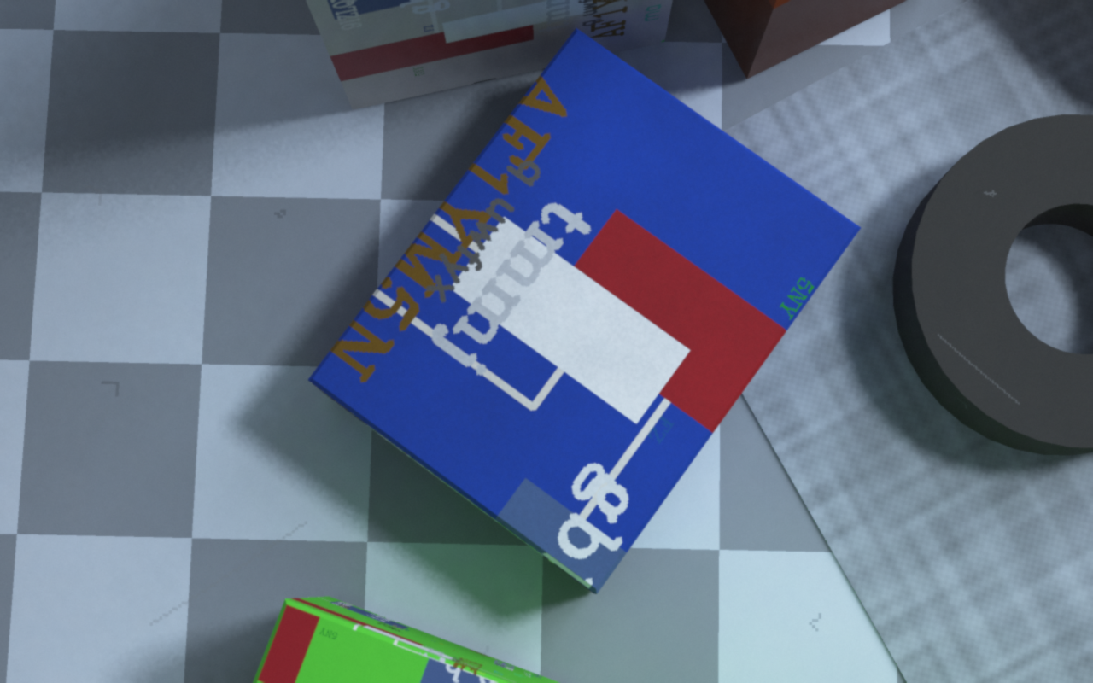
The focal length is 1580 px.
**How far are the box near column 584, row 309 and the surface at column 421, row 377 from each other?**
It comes to 3.5 centimeters.

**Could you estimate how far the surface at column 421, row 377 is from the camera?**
The surface at column 421, row 377 sits about 31.6 centimeters away.

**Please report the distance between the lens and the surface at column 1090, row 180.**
Close to 33.2 centimeters.

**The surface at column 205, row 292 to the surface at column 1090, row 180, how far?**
~19.2 centimeters

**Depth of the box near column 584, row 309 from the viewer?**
I'd estimate 31.8 centimeters.

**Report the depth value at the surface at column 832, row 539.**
The camera is 34.0 centimeters from the surface at column 832, row 539.

